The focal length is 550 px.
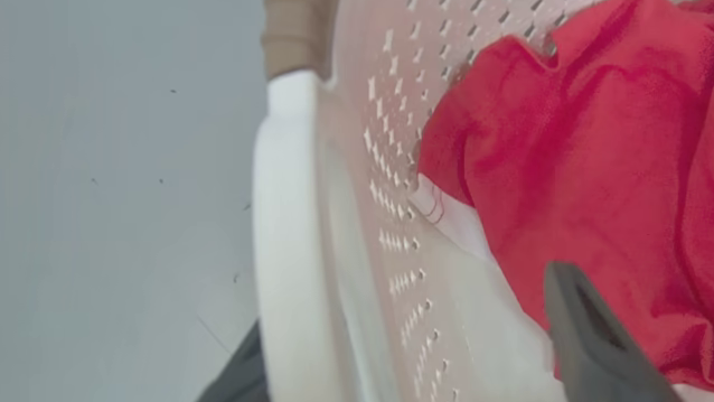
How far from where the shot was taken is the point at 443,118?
170 millimetres

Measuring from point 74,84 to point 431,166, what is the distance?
0.588 feet

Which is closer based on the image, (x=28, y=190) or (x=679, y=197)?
(x=679, y=197)

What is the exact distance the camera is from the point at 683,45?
15.6 centimetres

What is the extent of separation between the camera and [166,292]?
256 millimetres

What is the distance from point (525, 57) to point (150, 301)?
0.190 meters

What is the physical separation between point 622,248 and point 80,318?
0.749 feet

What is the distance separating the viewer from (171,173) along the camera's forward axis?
0.856 feet

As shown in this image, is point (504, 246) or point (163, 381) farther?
point (163, 381)

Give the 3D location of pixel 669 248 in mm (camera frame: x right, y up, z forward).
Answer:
(93, -14, 152)

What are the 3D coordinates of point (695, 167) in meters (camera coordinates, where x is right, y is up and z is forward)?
(0.100, 0.010, 0.150)

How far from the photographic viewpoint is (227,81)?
261 millimetres

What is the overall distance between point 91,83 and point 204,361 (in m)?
0.133

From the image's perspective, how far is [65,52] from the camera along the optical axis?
26.9 cm

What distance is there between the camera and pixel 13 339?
0.850 ft

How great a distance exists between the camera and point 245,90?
0.850 ft

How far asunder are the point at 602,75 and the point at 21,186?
24.6 centimetres

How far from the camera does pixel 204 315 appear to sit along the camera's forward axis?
25.4 cm

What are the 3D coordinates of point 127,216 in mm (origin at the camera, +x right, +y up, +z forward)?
(-100, -8, 261)

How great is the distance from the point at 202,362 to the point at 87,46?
0.490ft
